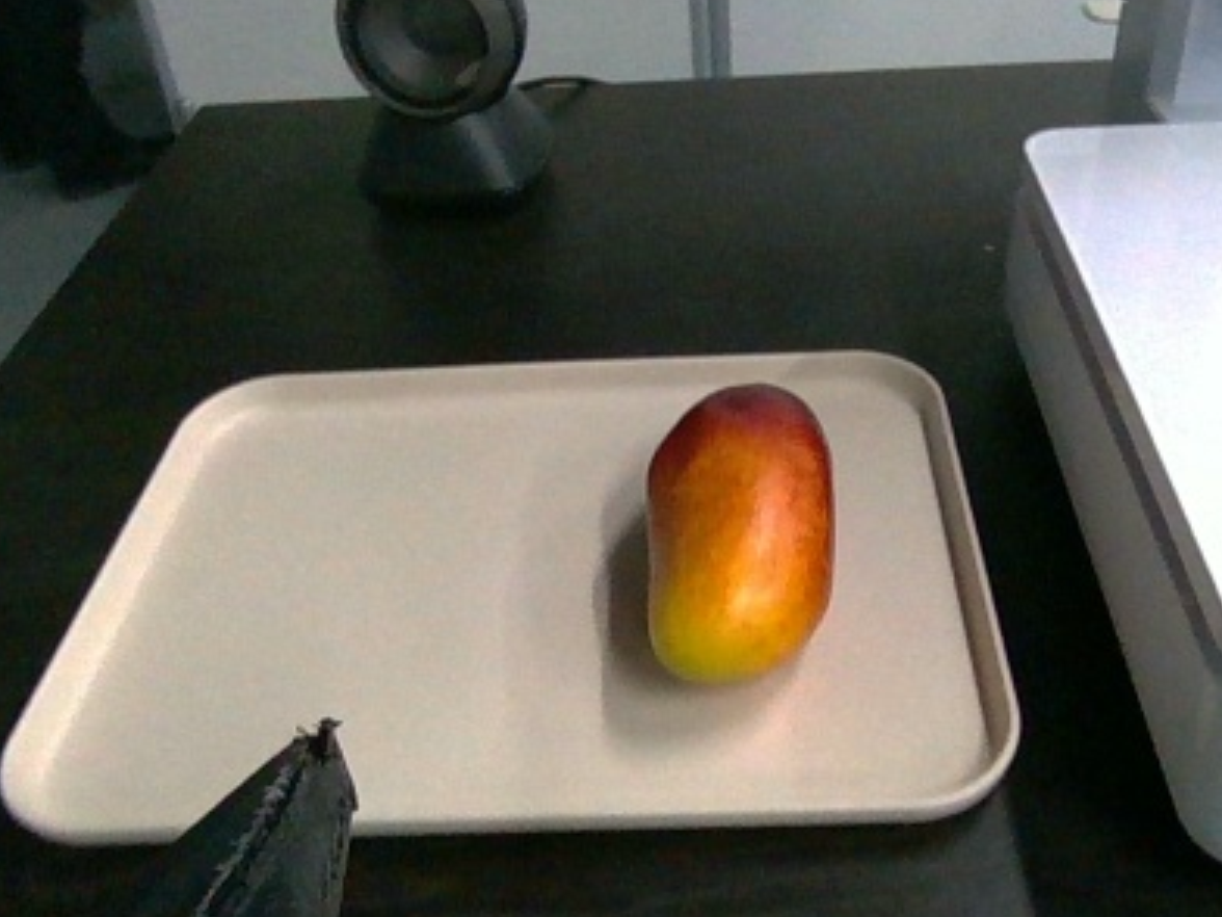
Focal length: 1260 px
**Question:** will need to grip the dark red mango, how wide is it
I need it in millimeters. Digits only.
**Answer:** 59

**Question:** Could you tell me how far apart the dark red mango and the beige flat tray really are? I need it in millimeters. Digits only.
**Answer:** 134

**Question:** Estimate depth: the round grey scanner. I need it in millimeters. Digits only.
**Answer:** 632

